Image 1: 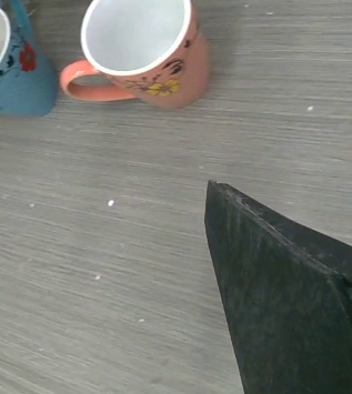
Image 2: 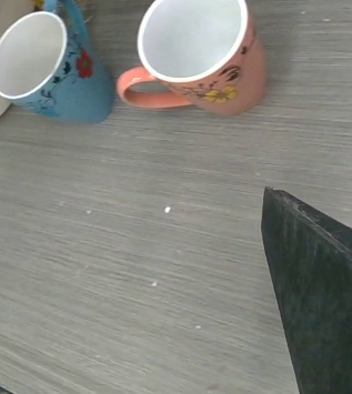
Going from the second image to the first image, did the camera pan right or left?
Right
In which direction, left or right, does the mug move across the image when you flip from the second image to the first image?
Left
